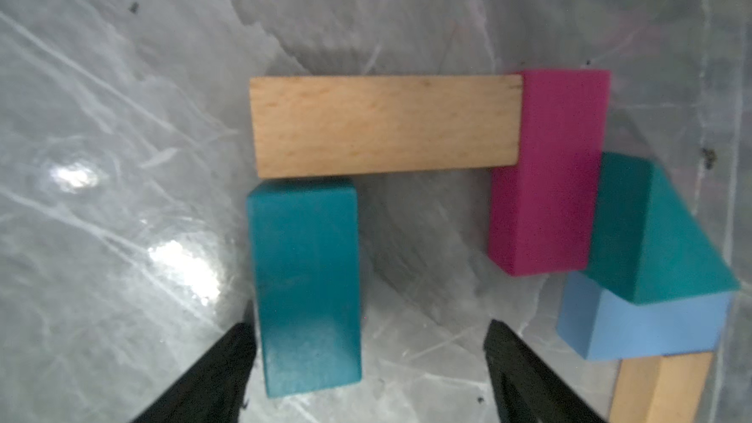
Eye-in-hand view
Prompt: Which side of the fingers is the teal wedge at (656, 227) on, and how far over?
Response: Just about 0.075 meters to the right.

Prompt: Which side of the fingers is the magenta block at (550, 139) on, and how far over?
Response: Just about 0.049 meters to the right.

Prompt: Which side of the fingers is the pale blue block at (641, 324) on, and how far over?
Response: Just about 0.090 meters to the right.

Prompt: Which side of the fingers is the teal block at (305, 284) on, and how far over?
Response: Just about 0.019 meters to the left.

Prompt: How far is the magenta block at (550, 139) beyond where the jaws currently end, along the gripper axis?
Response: 0.014 meters.

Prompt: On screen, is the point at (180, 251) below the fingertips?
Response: No.

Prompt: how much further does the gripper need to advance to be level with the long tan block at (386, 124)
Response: That'd be 0.009 meters.

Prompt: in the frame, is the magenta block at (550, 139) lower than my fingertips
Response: No.

